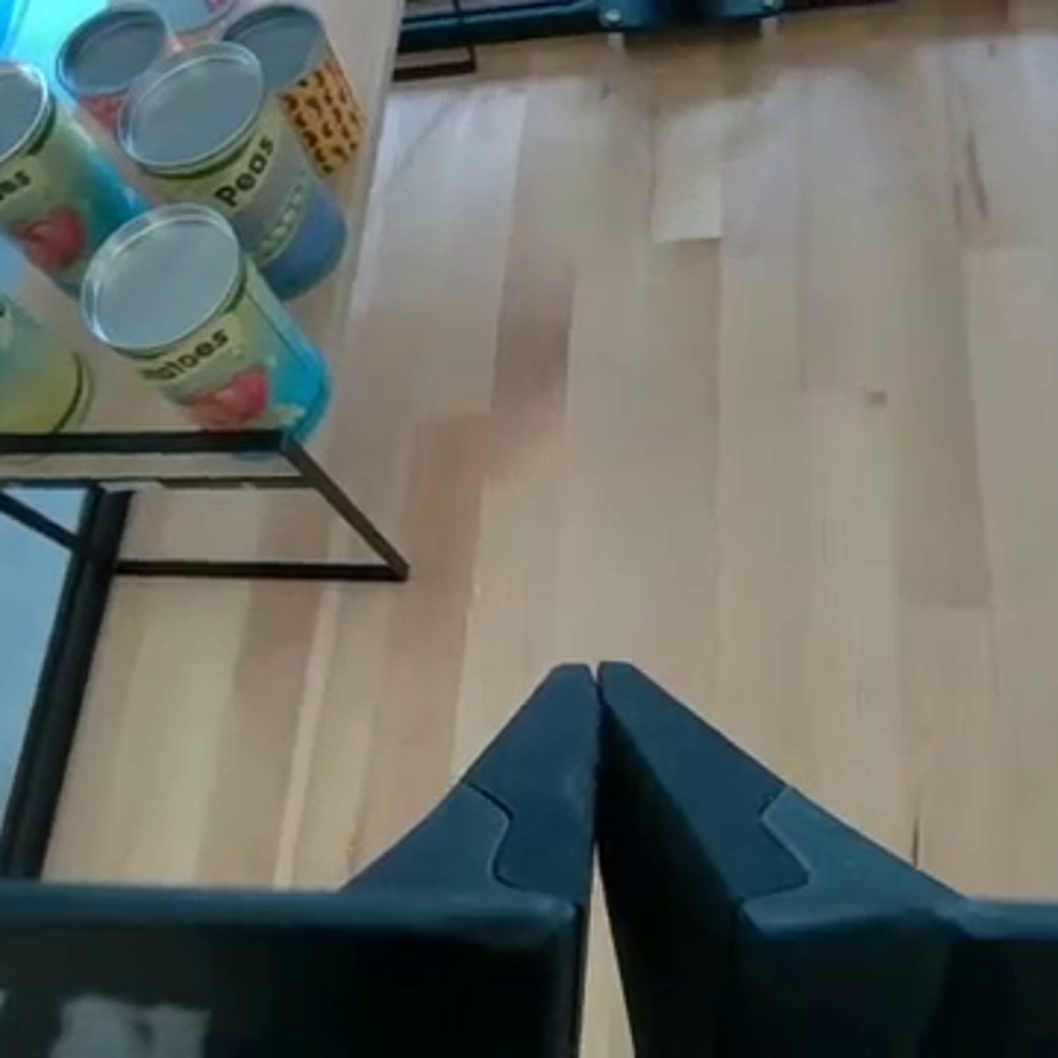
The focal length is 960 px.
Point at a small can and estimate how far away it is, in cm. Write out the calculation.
Position in the image: (180, 307)
Edges: (115, 234), (310, 429)
Size in pixels = sqrt((310 - 115)^2 + (429 - 234)^2) = 276 px
Actual size ≈ 11.3 cm
Distance = focal length * actual size / size in pixels = 960 * 11.3 / 276 = 39.3 cm
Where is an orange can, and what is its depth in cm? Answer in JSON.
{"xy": [310, 69], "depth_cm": 45.5}
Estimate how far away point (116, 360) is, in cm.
48.8
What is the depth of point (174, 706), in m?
0.575
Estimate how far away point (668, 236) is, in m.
0.620
